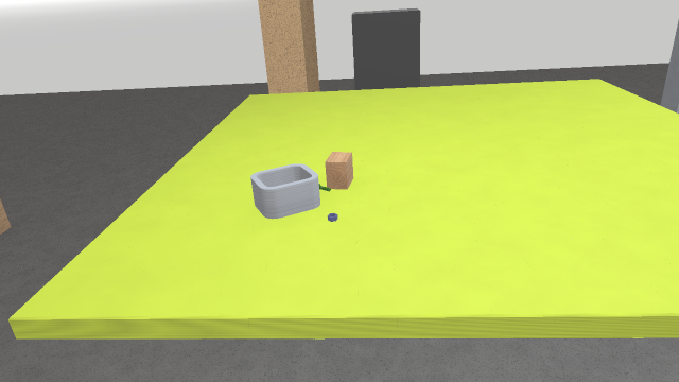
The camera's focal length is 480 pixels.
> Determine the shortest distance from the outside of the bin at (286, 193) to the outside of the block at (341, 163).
3 centimetres
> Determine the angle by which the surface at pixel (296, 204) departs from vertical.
0°
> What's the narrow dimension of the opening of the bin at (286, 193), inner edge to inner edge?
6 centimetres
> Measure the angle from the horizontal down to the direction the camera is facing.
24°
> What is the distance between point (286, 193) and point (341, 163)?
12 centimetres
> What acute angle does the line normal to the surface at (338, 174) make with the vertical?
90°
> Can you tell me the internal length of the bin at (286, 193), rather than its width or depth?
7 centimetres
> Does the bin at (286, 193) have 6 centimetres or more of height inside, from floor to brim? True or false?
false
